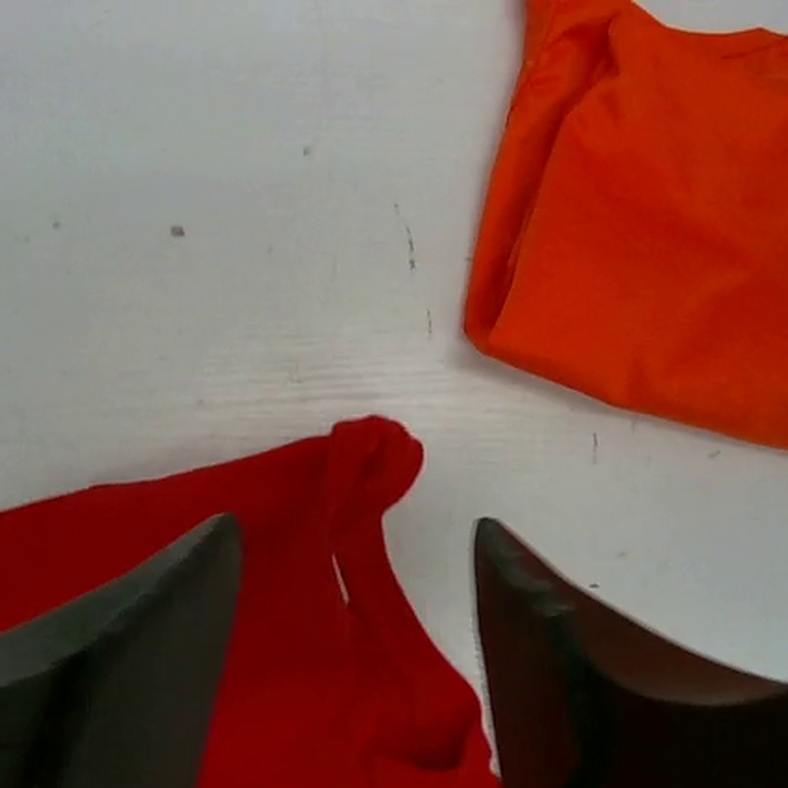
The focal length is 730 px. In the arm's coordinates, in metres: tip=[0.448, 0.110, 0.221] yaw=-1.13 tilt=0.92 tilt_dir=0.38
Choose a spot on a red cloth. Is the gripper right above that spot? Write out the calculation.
Red cloth: at (344, 777)
Where the gripper would land: (340, 502)
Error right in the image ≈ 0.003 m
Error up in the image ≈ -0.131 m
Image right, in the arm's axes = (cos(yaw), sin(yaw)) = (cos(-1.13), sin(-1.13)) = (0.427, -0.904)
Image up, in the arm's axes = (-sin(yaw), cos(yaw)) = (0.904, 0.427)
Move = error right × image right + error up × image up = 0.003 × (0.427, -0.904) + (-0.131) × (0.904, 0.427) = (-0.117, -0.059) m
Goal = tip + move = (0.448, 0.110) + (-0.117, -0.059) = (0.331, 0.051) m
Length of the move = √((-0.117)² + (-0.059)²) = 0.131 m
Lined up (within 0.02 m)? 0.131 ≥ 0.02, so no
